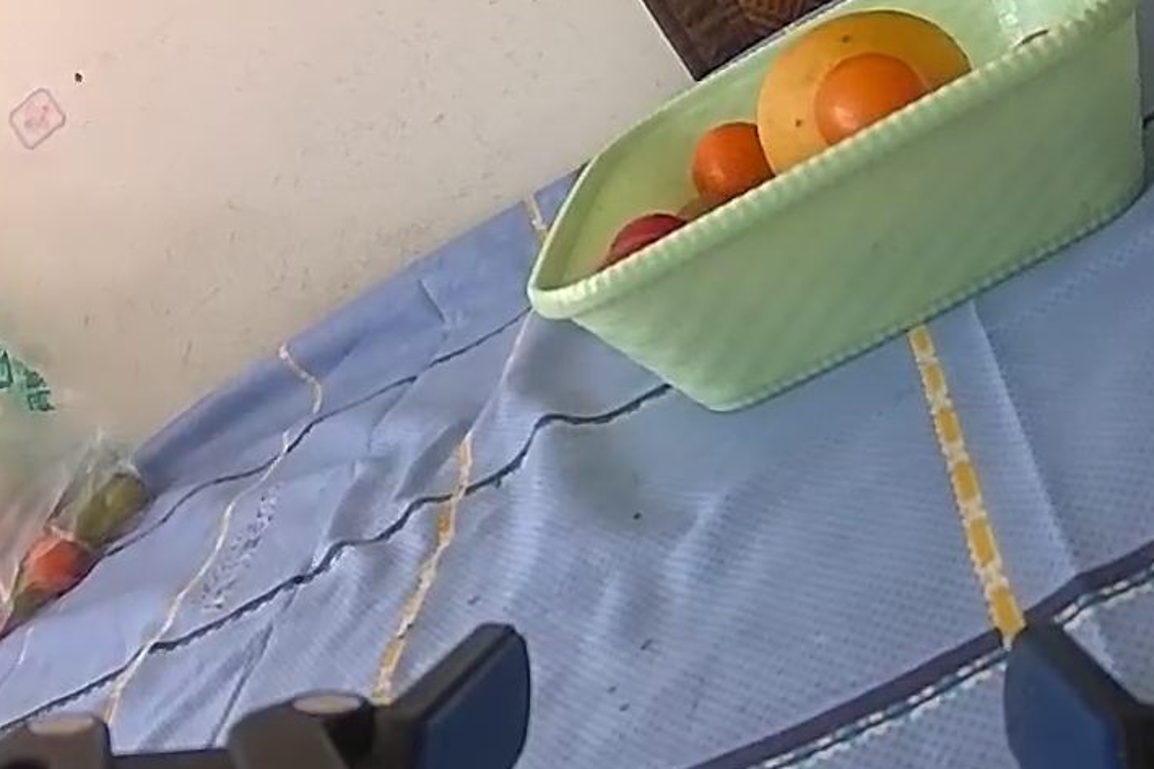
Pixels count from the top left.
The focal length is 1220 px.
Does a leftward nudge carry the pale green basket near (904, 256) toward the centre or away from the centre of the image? toward the centre
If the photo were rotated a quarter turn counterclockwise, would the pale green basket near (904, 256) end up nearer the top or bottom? top
